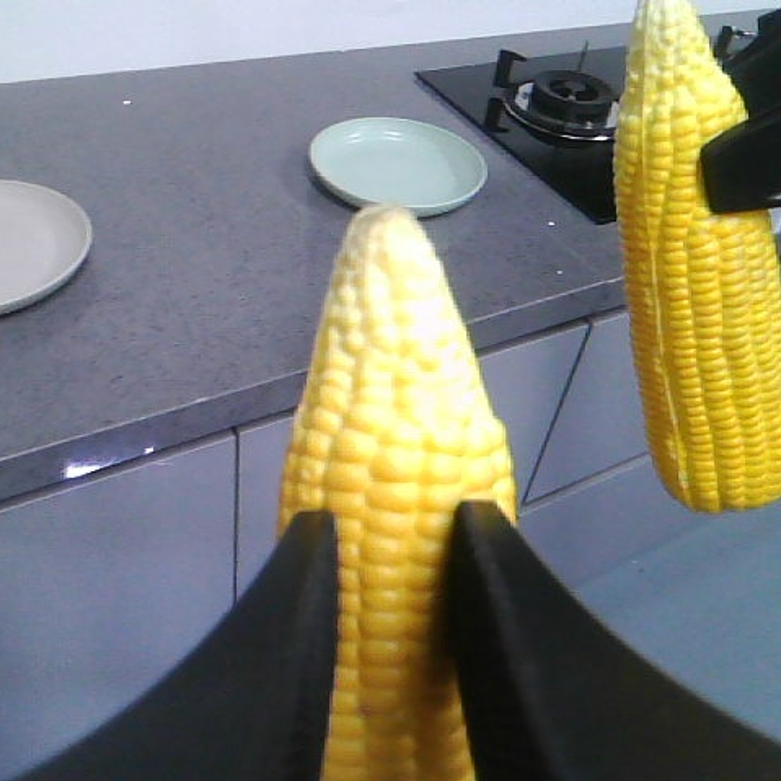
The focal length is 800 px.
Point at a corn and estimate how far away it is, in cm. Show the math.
Position in the image: (400, 439)
Opposite edges: (282, 494), (514, 494)
Size in pixels = 514 - 282 = 232 px
Physical size ≈ 3.5 cm
Distance from the camera = focal length * physical size / size in pixels = 800 * 3.5 / 232 = 12.1 cm
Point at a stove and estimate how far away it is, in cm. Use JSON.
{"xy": [548, 110], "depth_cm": 107.3}
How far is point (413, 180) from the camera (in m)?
0.926
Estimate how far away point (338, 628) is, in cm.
8.3
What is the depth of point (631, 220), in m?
0.276
